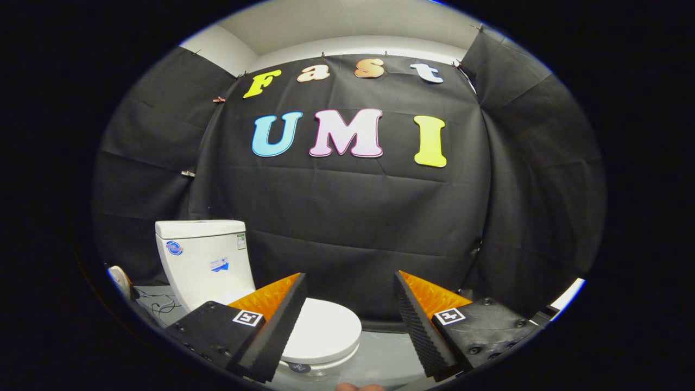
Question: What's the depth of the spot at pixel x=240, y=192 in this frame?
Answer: approx. 34.7 in

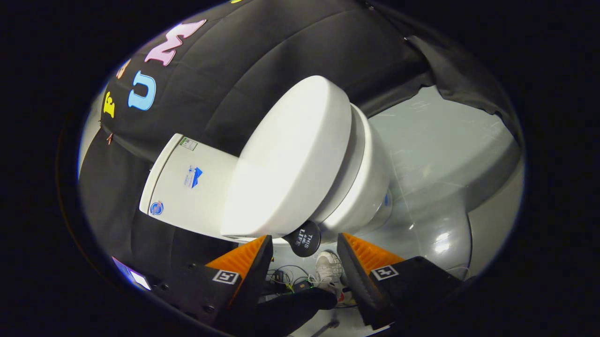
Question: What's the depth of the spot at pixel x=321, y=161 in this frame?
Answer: approx. 4.6 in

